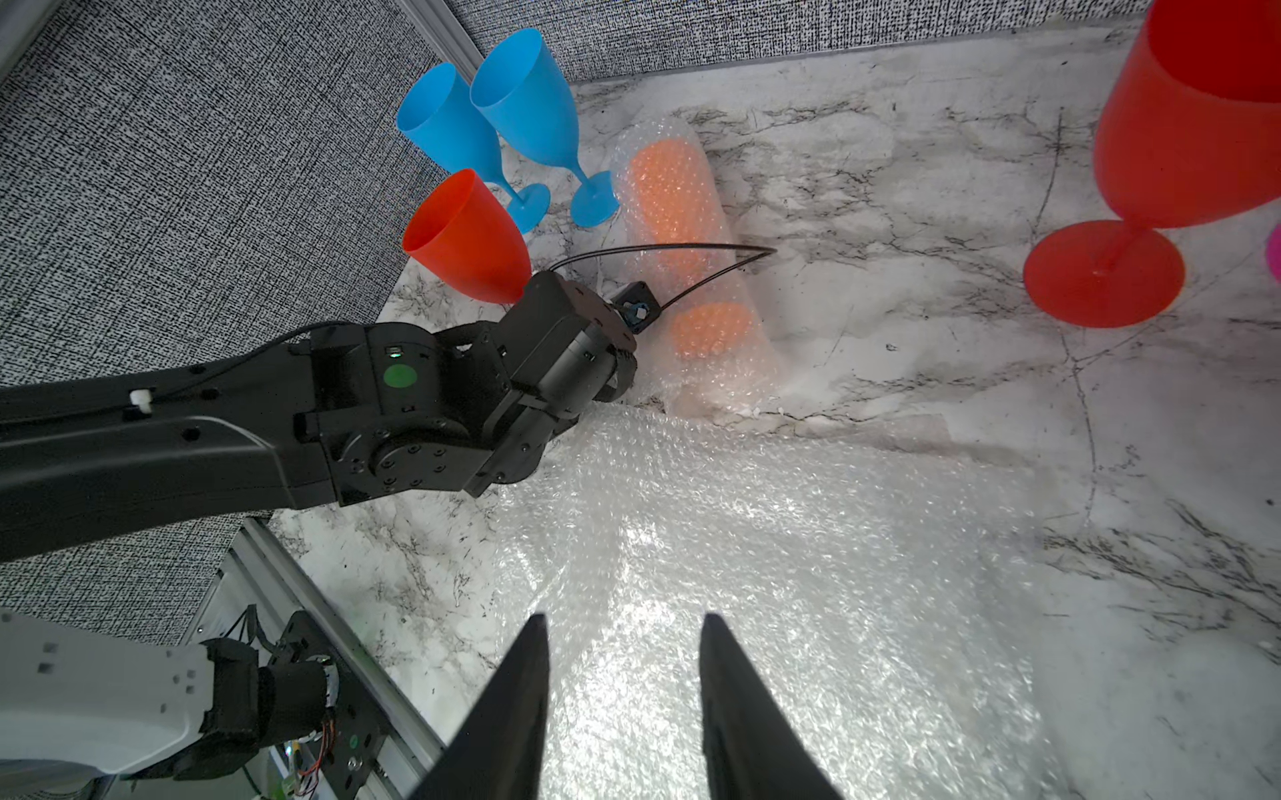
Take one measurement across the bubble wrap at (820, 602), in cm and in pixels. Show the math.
Real span ~ 38.9 cm
Opposite edges: (494, 601), (1019, 604)
Apparent span = sqrt((1019 - 494)**2 + (604 - 601)**2) = 525 px
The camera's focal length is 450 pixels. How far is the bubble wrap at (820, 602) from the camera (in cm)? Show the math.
Depth = focal length * real span / apparent span = 450 * 38.9 / 525 = 33.3 cm
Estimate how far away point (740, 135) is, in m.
0.48
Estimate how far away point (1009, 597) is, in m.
0.26
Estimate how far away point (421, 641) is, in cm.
44.3
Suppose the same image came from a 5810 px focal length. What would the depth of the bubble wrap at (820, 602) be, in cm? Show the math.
Depth = focal length * real span / apparent span = 5810 * 38.9 / 525 = 430.5 cm
